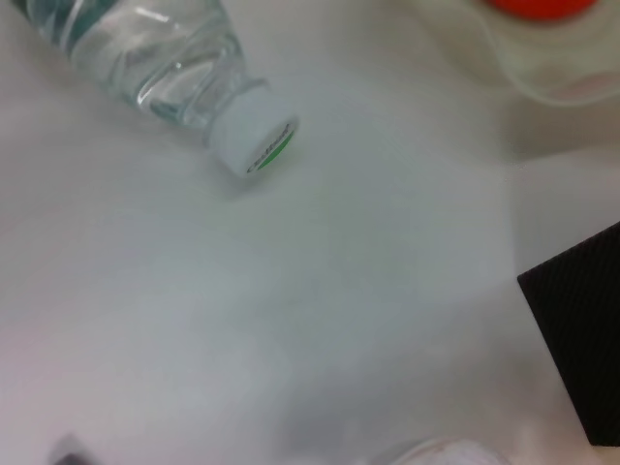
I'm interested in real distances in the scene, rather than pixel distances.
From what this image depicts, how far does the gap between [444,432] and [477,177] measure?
108 mm

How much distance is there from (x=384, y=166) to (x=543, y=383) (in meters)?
0.108

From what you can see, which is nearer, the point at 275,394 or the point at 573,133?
the point at 275,394

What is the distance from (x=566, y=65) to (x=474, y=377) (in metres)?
0.154

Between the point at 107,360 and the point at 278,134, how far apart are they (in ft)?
0.335

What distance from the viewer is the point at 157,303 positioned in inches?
8.71

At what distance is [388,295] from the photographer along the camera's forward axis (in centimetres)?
23.4

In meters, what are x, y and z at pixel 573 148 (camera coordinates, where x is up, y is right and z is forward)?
(0.039, 0.116, 0.269)

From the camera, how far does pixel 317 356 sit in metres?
0.223

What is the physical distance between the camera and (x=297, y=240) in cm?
23.7

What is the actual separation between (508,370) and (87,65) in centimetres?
19.6

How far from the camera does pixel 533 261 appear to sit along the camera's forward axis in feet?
0.814

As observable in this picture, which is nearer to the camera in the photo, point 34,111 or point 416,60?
point 34,111

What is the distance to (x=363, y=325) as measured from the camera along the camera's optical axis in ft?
0.752

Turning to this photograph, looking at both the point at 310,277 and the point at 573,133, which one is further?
the point at 573,133

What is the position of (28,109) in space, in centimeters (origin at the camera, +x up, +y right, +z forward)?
(5.0, -11.7, 24.0)

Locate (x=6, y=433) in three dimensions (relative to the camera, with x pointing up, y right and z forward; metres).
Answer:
(-0.068, -0.105, 0.201)

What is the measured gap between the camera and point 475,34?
0.274 meters

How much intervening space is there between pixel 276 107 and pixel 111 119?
0.078m

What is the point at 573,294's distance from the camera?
0.211m

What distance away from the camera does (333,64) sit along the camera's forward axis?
0.267 meters
